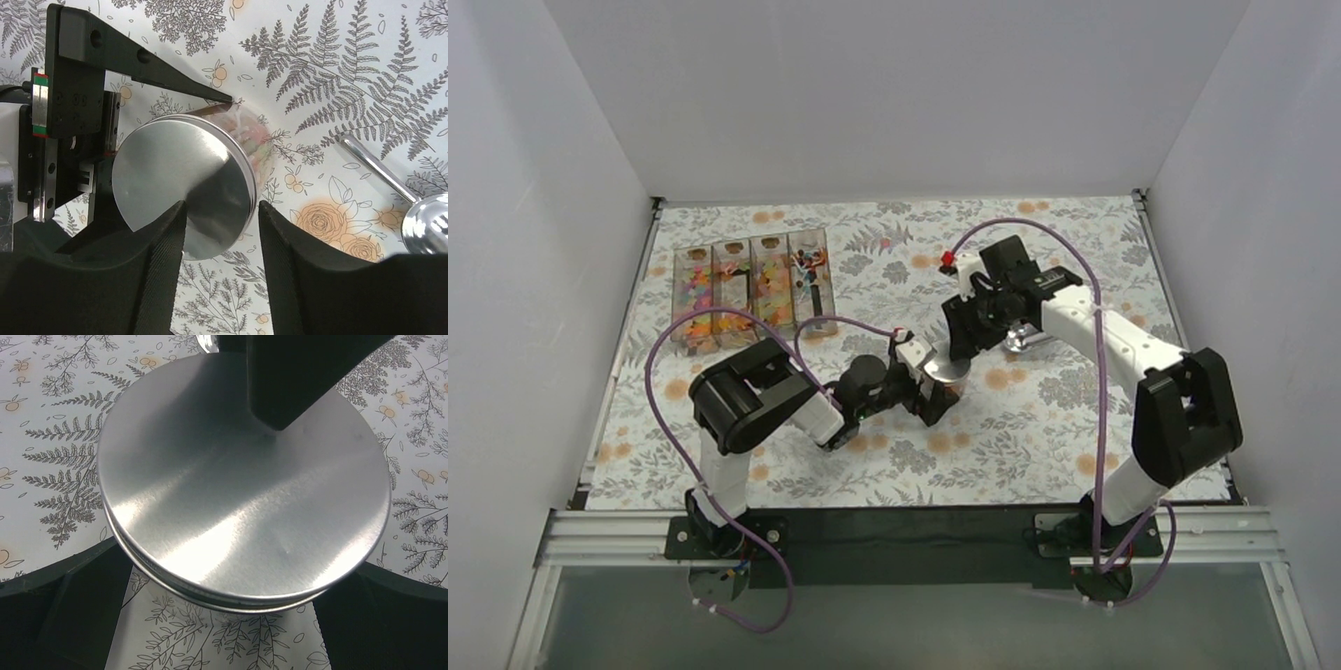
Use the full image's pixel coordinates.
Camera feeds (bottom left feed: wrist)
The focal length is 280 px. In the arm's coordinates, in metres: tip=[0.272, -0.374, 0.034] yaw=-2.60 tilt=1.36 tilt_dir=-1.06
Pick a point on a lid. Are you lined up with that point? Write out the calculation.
Lid: at (237, 481)
Spot straight below the gripper: (215, 538)
Error right in the image ≈ -0.006 m (as if seen from straight overhead; perspective puts the point's pixel right of the landing spot)
Error up in the image ≈ -0.015 m (as if seen from straight overhead; perspective puts the point's pixel above the landing spot)
Image right, in the arm's axes = (cos(yaw), sin(yaw)) = (cos(-2.60), sin(-2.60)) = (-0.857, -0.516)
Image up, in the arm's axes = (-sin(yaw), cos(yaw)) = (0.516, -0.857)
Move = error right × image right + error up × image up = -0.006 × (-0.857, -0.516) + (-0.015) × (0.516, -0.857) = (-0.003, 0.016) m
Goal = tip + move = (0.272, -0.374) + (-0.003, 0.016) = (0.269, -0.358) m
Length of the move = √((-0.003)² + 0.016²) = 0.016 m
Lined up (within 0.02 m)? 0.016 < 0.02, so yes
